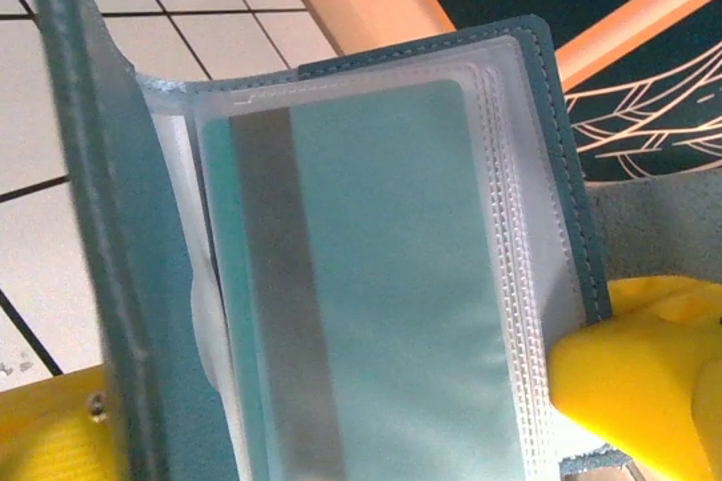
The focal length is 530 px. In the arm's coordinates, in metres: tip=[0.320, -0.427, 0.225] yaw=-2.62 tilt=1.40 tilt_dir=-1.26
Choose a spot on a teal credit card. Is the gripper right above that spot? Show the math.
Teal credit card: pixel (400, 296)
Where the gripper would land: (312, 434)
Offset right in the image ≈ -0.003 m
Offset up in the image ≈ 0.021 m
Image right, in the arm's axes = (cos(yaw), sin(yaw)) = (cos(-2.62), sin(-2.62)) = (-0.867, -0.498)
Image up, in the arm's axes = (-sin(yaw), cos(yaw)) = (0.498, -0.867)
Move = offset right × image right + offset up × image up = -0.003 × (-0.867, -0.498) + 0.021 × (0.498, -0.867) = (0.013, -0.017) m
Target = tip + move = (0.320, -0.427) + (0.013, -0.017) = (0.333, -0.444) m
Length of the move = √(0.013² + (-0.017)²) = 0.021 m
Lined up (within 0.02 m)? 0.021 ≥ 0.02, so no
